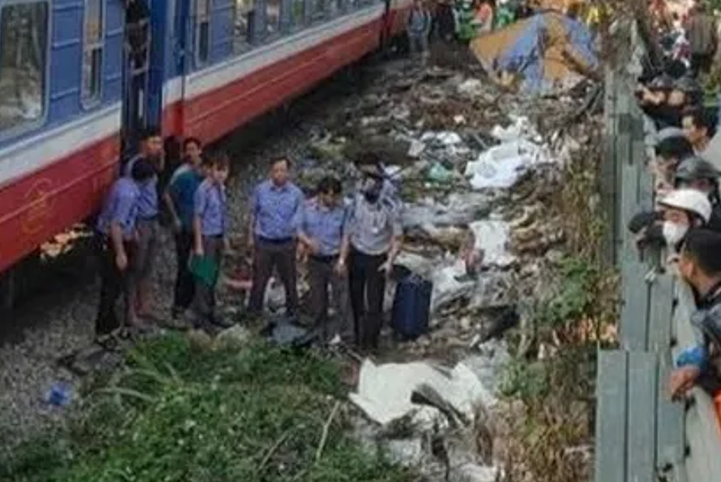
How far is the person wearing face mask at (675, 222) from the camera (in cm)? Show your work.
Edge pixels: (637, 245), (705, 192)
Actual size ≈ 39.7 cm
Apparent size = √((705 - 637)² + (245 - 192)²) = 86 px
Focal length ≈ 1520 px
Distance from the camera = focal length · actual size / apparent size = 1520 · 39.7 / 86 = 701.7 cm
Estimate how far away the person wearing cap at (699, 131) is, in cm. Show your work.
Edge pixels: (698, 105), (698, 152)
Actual size ≈ 30.2 cm
Apparent size = 152 - 105 = 47 px
Distance from the camera = focal length · actual size / apparent size = 1520 · 30.2 / 47 = 976.7 cm
